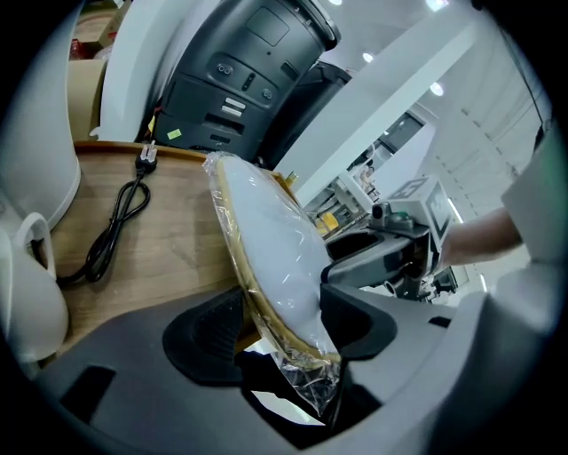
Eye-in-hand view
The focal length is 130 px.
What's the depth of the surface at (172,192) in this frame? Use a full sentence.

The z-distance from the camera to the surface at (172,192) is 0.153 metres.

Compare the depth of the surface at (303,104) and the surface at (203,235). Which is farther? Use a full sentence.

Depth comparison of the surface at (303,104) and the surface at (203,235): the farther is the surface at (303,104).

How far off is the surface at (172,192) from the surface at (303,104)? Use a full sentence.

The distance separating the surface at (303,104) and the surface at (172,192) is roughly 1.029 metres.

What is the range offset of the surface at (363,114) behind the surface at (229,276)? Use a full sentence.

Subtracting the depth of the surface at (229,276) from that of the surface at (363,114) gives 0.277 metres.

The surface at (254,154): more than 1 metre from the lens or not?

No

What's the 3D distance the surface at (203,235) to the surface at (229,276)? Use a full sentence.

As the crow flies, the surface at (203,235) to the surface at (229,276) is 0.062 metres.

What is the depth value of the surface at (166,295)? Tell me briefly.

The surface at (166,295) sits 0.097 metres from the camera.

